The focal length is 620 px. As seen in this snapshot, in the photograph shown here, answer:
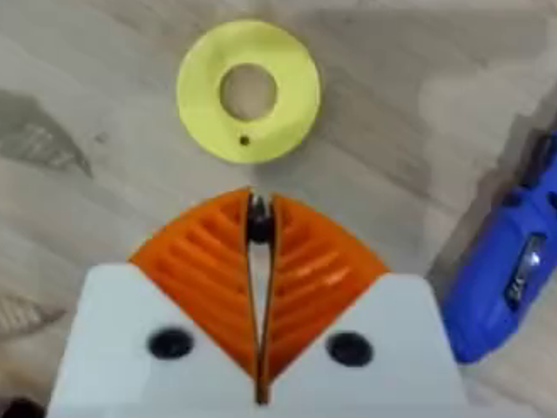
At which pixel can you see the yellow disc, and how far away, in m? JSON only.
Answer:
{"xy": [248, 88], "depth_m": 0.388}

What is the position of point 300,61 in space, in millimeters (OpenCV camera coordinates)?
(13, -90, 371)

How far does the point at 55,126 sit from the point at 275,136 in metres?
0.146

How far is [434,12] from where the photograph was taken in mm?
379

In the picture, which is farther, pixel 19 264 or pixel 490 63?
pixel 19 264

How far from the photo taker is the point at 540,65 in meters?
0.388

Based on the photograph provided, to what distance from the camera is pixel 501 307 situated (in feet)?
1.265

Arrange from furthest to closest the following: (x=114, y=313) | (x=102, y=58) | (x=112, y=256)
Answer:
1. (x=112, y=256)
2. (x=102, y=58)
3. (x=114, y=313)

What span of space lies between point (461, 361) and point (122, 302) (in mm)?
311

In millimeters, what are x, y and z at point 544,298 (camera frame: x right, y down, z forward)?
(177, 59, 430)

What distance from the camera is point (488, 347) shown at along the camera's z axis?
15.72 inches

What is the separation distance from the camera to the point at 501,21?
14.98 inches

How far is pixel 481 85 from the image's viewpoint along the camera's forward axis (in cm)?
39.1

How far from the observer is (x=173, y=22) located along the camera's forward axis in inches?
14.93

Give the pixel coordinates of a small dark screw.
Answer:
[259,217]

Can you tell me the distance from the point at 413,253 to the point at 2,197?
0.280 m

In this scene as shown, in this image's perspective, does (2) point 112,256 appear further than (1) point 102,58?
Yes

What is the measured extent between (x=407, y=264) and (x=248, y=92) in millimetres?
157

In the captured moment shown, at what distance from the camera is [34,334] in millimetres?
439
